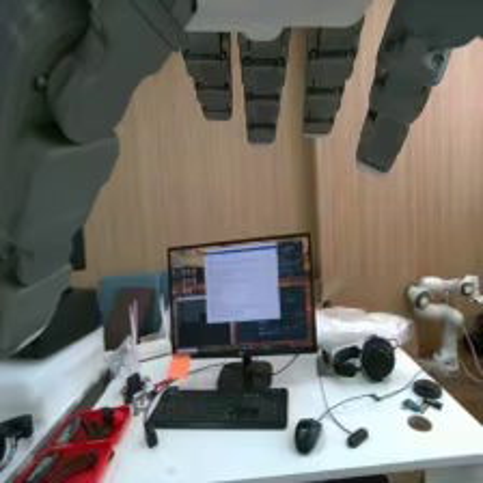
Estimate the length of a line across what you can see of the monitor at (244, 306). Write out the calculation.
Actual span ≈ 52.5 cm
Edge pixels: (172, 311), (314, 303)
Span in the image = √((314 - 172)² + (311 - 303)²) = 142 px
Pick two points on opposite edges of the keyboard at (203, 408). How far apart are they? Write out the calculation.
Actual span ≈ 42.1 cm
Edge pixels: (156, 408), (285, 408)
Span in the image = 285 - 156 = 129 px
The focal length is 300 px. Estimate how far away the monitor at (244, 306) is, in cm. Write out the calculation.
Depth = focal length · actual span / span in the image = 300 · 52.5 / 142 = 110.9 cm
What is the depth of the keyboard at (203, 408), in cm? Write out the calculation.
Depth = focal length · actual span / span in the image = 300 · 42.1 / 129 = 97.9 cm
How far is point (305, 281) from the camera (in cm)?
103.7
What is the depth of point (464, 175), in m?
2.512
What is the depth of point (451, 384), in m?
2.338
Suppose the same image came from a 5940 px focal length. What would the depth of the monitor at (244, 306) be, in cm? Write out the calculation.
Depth = focal length · actual span / span in the image = 5940 · 52.5 / 142 = 2196.1 cm
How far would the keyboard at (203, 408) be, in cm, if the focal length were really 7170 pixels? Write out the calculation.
Depth = focal length · actual span / span in the image = 7170 · 42.1 / 129 = 2340.0 cm
